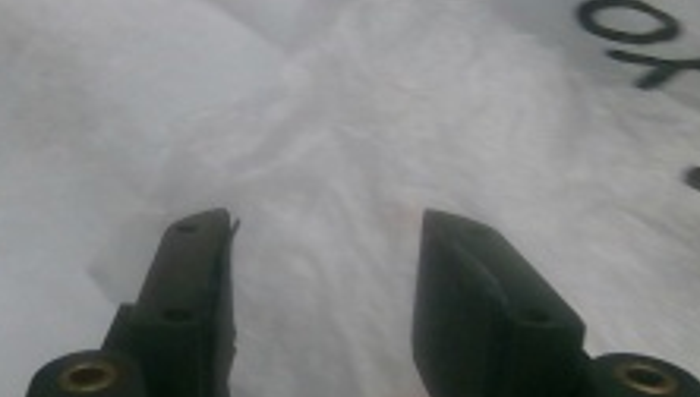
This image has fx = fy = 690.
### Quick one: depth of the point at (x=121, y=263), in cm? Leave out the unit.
14.8

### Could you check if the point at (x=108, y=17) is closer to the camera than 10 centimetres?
no

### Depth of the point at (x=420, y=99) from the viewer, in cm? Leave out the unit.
19.0

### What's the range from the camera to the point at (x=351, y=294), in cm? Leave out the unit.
15.0

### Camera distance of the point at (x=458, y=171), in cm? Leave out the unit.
17.6

